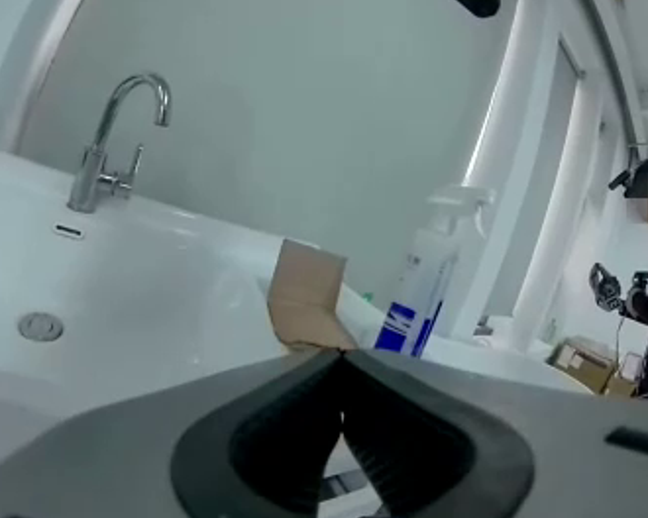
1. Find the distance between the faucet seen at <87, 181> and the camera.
42.6 centimeters
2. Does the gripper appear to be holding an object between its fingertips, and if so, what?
Nothing clearly held
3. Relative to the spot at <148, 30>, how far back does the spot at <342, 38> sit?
22.5 centimeters
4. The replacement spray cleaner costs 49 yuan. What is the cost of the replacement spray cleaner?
The replacement spray cleaner costs 49 yuan.
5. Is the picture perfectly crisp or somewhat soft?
Somewhat soft and low-resolution
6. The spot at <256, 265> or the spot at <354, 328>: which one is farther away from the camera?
the spot at <256, 265>
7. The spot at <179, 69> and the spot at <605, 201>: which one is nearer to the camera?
the spot at <179, 69>
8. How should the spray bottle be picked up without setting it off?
Grip it around the body and keep clear of the trigger.
